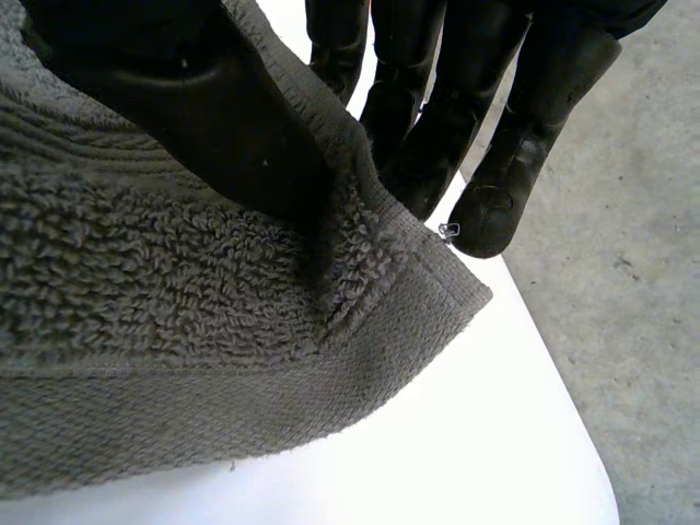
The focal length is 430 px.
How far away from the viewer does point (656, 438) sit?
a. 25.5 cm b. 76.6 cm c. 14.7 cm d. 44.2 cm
d

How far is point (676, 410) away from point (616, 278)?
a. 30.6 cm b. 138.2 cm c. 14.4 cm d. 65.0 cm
c

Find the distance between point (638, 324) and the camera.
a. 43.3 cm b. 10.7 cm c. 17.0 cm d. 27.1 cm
a

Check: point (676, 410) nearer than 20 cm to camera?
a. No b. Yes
a

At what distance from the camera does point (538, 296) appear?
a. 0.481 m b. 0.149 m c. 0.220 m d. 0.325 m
a

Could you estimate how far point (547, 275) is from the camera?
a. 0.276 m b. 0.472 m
b

